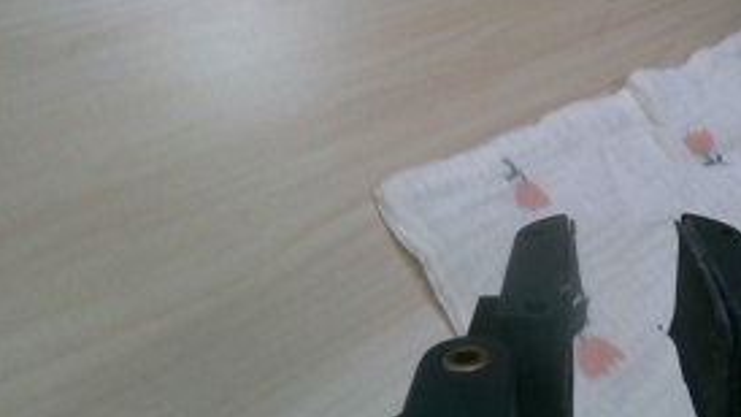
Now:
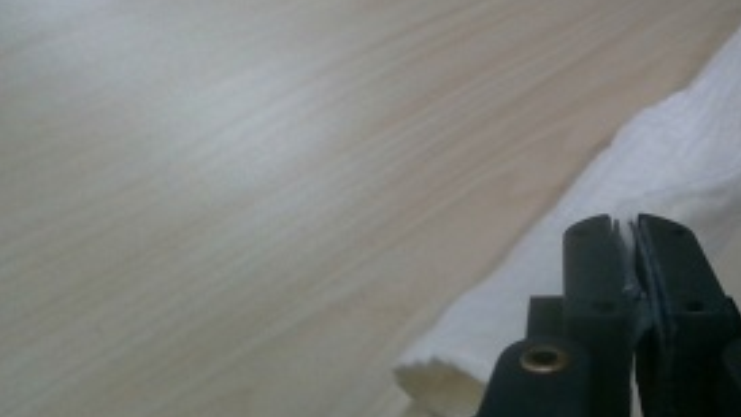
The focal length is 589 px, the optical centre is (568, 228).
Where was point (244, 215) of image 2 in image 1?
[351, 354]
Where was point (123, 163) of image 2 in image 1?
[205, 250]
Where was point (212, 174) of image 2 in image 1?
[312, 285]
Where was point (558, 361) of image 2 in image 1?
on the gripper
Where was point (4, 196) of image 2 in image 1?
[59, 276]
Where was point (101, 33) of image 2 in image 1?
[180, 44]
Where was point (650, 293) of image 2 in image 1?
on the gripper
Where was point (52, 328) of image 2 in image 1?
out of view
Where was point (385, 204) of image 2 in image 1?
hidden
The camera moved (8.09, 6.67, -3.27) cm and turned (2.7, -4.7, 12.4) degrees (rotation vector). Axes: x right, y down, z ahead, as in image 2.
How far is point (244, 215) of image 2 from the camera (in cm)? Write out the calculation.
Same point in image 1: (351, 354)
Lens distortion: small
With the camera's turn undone = (351, 354) rotated by (-2.7, 4.7, -12.4) degrees = (436, 418)
Shift in y = 418 - 215 = 203 px
Pixels from centre = 418 - 228 = 190 px
Depth = (focal length × move down - pixels from centre × move ahead) / shift = (589 × 6.67 - 190 × (-3.27)) / 203 = (3928.63 - (-621.3)) / 203 = 4549.93 / 203 = 22.4 cm
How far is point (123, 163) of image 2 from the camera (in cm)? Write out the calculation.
Same point in image 1: (205, 250)
Lens distortion: small
With the camera's turn undone = (205, 250) rotated by (-2.7, 4.7, -12.4) degrees = (282, 346)
Shift in y = 346 - 163 = 183 px
Pixels from centre = 346 - 228 = 118 px
Depth = (focal length × move down - pixels from centre × move ahead) / shift = (589 × 6.67 - 118 × (-3.27)) / 183 = (3928.63 - (-385.86)) / 183 = 4314.49 / 183 = 23.6 cm
